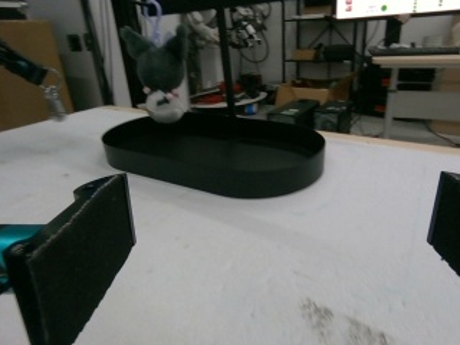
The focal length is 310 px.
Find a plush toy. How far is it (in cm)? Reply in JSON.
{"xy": [158, 61], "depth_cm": 40.5}
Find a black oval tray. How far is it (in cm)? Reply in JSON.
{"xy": [235, 157], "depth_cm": 39.2}
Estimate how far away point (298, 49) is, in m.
3.089
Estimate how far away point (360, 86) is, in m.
2.735
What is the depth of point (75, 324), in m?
0.064
